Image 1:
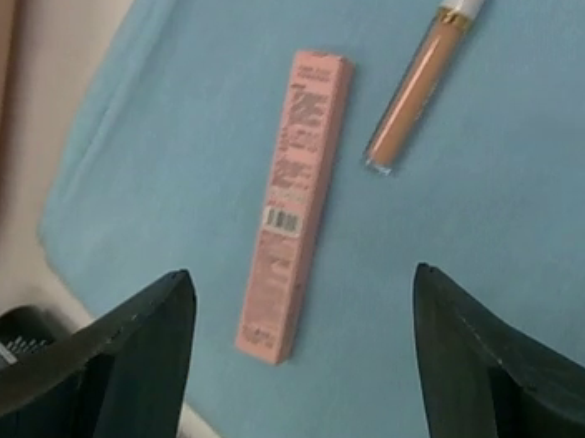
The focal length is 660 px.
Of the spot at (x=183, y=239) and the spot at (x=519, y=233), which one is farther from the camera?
The spot at (x=183, y=239), I'd say.
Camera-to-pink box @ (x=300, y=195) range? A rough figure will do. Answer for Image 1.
267 mm.
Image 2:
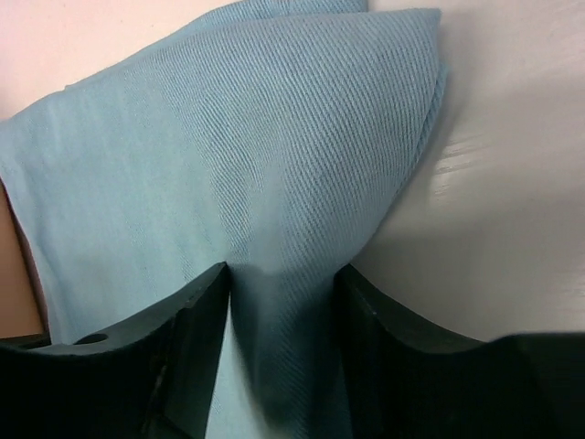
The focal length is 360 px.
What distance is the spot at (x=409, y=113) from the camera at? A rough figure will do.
112 mm, roughly.
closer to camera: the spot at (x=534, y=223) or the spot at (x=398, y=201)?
It's the spot at (x=534, y=223).
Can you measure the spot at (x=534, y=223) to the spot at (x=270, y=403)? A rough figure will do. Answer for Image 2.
approx 106 mm
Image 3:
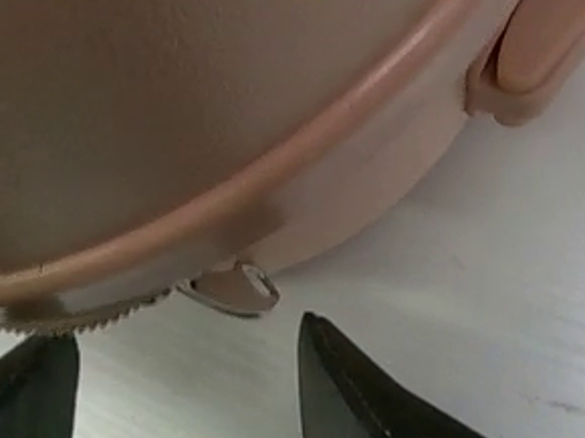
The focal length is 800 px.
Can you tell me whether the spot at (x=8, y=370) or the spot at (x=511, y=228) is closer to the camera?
The spot at (x=8, y=370).
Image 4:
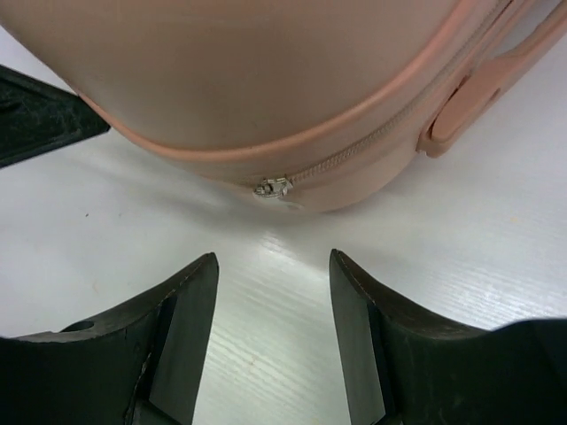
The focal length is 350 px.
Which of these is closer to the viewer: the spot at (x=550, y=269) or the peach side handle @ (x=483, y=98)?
The nearer one is the peach side handle @ (x=483, y=98).
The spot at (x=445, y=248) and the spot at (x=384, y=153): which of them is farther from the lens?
It's the spot at (x=445, y=248).
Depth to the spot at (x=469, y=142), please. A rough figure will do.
Depth: 233 mm.
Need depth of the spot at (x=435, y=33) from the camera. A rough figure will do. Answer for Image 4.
About 107 mm.
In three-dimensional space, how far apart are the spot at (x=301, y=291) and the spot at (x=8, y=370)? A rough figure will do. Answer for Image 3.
Around 117 mm, point to point.
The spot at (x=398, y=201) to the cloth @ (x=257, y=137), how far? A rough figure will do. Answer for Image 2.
About 57 mm apart.
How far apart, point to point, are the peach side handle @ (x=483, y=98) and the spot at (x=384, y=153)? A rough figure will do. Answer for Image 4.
57 mm or so.
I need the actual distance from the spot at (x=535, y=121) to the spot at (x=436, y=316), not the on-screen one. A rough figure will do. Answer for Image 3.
It comes to 57 mm.
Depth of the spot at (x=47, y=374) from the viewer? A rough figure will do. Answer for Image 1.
The camera is 90 mm from the spot at (x=47, y=374).
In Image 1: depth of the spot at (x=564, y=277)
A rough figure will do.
The depth is 238 mm.
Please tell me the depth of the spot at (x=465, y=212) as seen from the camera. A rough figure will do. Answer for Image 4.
Depth: 222 mm.
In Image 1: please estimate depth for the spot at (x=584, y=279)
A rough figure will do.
Roughly 235 mm.
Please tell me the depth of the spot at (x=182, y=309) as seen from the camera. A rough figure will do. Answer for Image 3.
Close to 228 mm.
